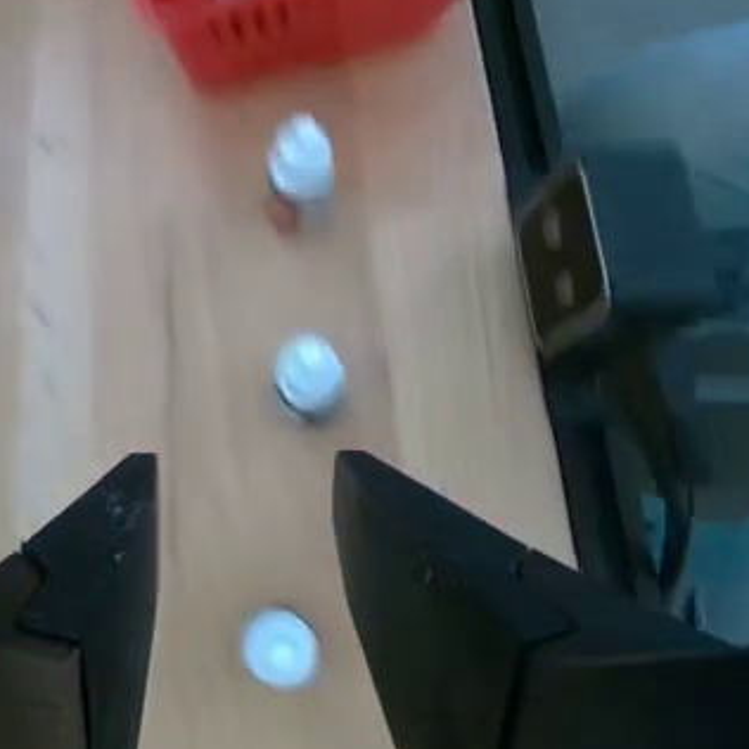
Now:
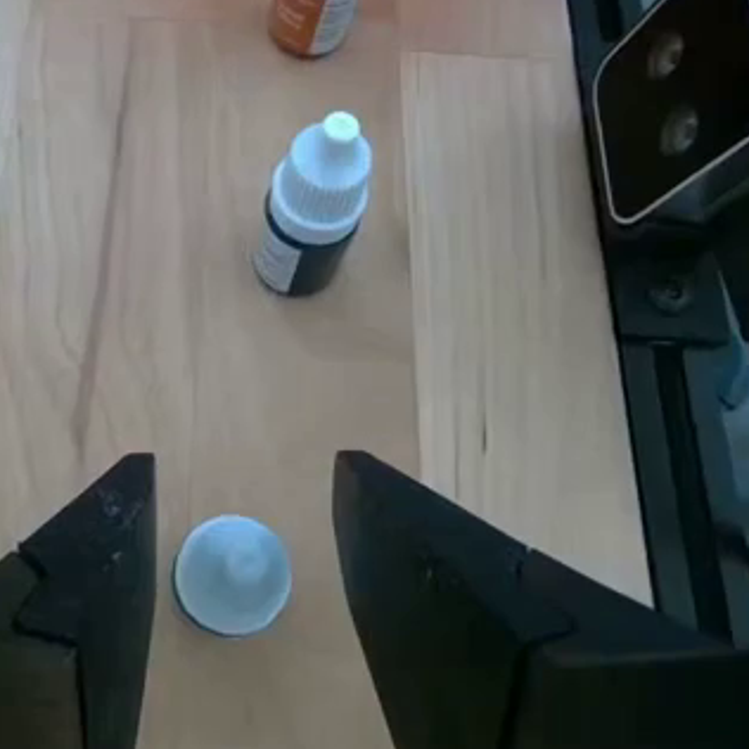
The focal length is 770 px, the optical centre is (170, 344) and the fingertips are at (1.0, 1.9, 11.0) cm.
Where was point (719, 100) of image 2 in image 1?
[585, 275]
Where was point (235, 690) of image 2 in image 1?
[268, 737]
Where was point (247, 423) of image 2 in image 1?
[284, 536]
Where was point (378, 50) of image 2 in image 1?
[350, 217]
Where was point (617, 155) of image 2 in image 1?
[533, 290]
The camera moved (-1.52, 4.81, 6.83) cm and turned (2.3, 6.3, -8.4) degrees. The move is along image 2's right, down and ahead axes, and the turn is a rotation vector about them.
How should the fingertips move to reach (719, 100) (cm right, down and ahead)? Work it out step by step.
In image 1: (585, 275)
Lens distortion: small
With the camera's turn undone = (585, 275) rotated by (-2.3, -6.3, 8.4) degrees = (484, 361)
Parallax in y = 361 - 100 = 261 px
Pixels from centre = 361 - 344 = 17 px
Depth = (focal length * move down - pixels from centre * move ahead) / parallax = (770 * 4.81 - 17 * 6.83) / 261 = (3703.7 - 116.11) / 261 = 3587.59 / 261 = 13.7 cm
Right of the camera = (x - centre x) * depth / focal length = (719 - 170) * 13.7 / 770 = 9.8 cm
Down from the camera = (y - centre y) * depth / focal length = (100 - 344) * 13.7 / 770 = -4.3 cm
Offset = (right, down, depth) - fingertips = (9.8, -4.3, 13.7) - (1.0, 1.9, 11.0) = (8.8, -6.2, 2.7) cm
If I closed now, would that point be between the fingertips? no
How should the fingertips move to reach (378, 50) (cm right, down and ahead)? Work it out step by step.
In image 1: (350, 217)
Lens distortion: small
With the camera's turn undone = (350, 217) rotated by (-2.3, -6.3, 8.4) degrees = (276, 272)
Parallax in y = 272 - 50 = 222 px
Pixels from centre = 272 - 344 = -72 px
Depth = (focal length * move down - pixels from centre * move ahead) / parallax = (770 * 4.81 - (-72) * 6.83) / 222 = (3703.7 - (-491.76)) / 222 = 4195.46 / 222 = 18.9 cm
Right of the camera = (x - centre x) * depth / focal length = (378 - 170) * 18.9 / 770 = 5.1 cm
Down from the camera = (y - centre y) * depth / focal length = (50 - 344) * 18.9 / 770 = -7.2 cm
Offset = (right, down, depth) - fingertips = (5.1, -7.2, 18.9) - (1.0, 1.9, 11.0) = (4.1, -9.1, 7.9) cm
If I closed now, would that point be between the fingertips? no
